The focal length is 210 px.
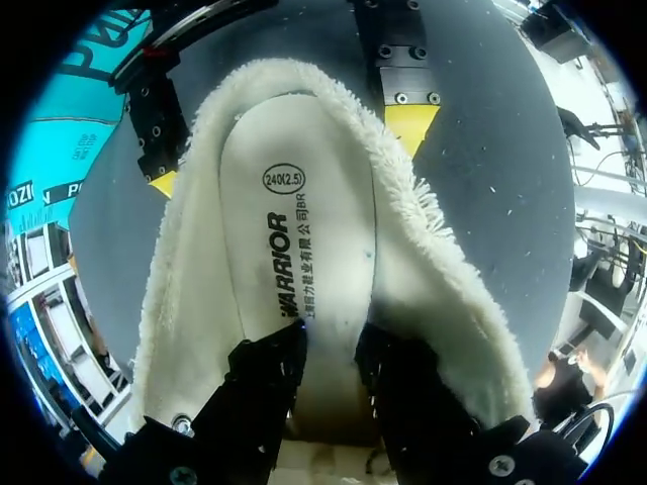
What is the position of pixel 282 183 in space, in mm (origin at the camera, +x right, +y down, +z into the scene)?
(-19, -26, 80)

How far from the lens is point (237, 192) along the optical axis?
8.4 cm

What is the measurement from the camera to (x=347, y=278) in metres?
0.090

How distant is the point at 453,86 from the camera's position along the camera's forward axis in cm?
7.8

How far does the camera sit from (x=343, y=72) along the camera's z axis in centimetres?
8.2

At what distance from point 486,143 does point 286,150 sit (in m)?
0.106

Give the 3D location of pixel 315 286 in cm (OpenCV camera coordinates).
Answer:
(-0.6, 1.6, 9.3)

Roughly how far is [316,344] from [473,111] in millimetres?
154

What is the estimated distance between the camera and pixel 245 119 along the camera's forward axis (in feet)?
0.237

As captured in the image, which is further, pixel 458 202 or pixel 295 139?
pixel 458 202

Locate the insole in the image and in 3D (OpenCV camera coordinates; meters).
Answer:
[302, 202], at (-0.011, -0.018, 0.082)

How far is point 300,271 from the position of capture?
9.2 centimetres

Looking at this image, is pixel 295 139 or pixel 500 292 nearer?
pixel 295 139

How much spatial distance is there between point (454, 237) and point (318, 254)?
0.071 metres

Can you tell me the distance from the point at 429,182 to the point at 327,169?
0.174ft

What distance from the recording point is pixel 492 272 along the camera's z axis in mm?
101

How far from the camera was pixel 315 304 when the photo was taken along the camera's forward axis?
0.096 metres

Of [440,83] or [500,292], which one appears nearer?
[440,83]
